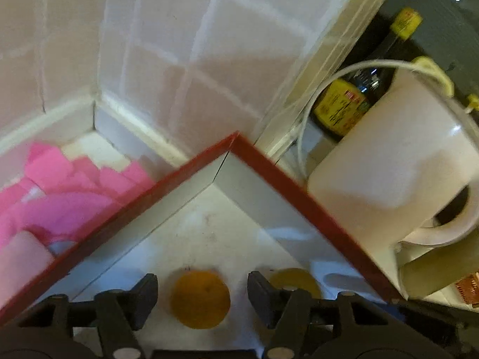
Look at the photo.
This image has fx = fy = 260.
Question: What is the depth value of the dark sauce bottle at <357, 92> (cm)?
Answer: 30.9 centimetres

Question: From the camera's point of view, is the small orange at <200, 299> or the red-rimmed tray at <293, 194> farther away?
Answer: the red-rimmed tray

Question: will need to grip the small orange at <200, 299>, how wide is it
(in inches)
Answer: 1.6 inches

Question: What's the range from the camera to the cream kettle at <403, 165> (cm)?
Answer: 20.7 centimetres

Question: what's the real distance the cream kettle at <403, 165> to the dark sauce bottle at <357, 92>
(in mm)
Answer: 170 millimetres

